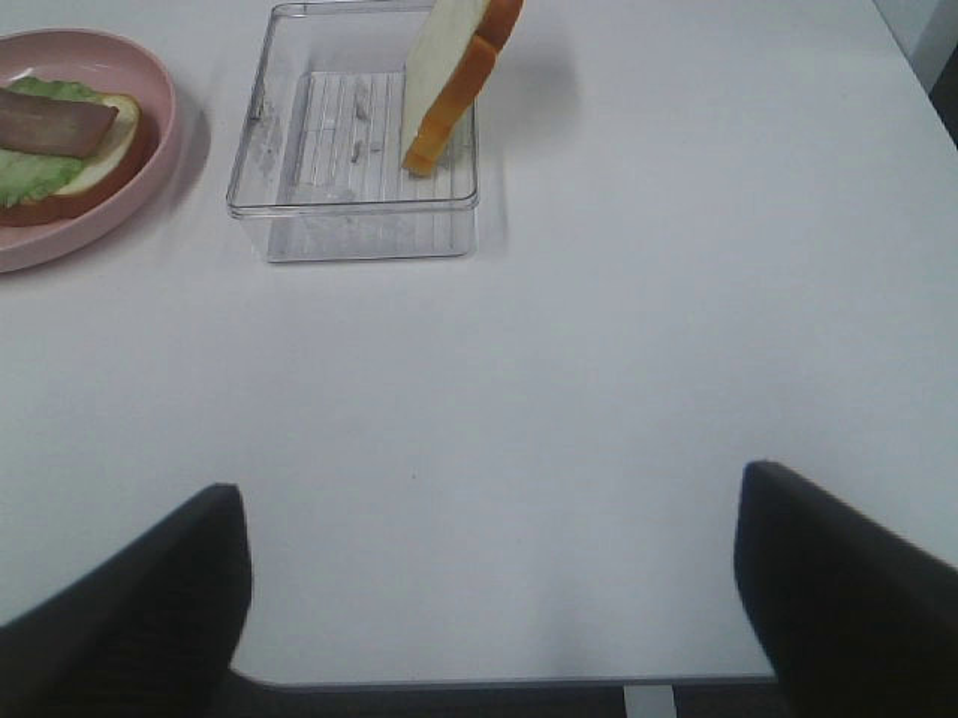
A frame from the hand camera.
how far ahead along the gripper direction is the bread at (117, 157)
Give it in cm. 36.0
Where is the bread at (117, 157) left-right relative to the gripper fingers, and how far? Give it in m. 0.207 to the left
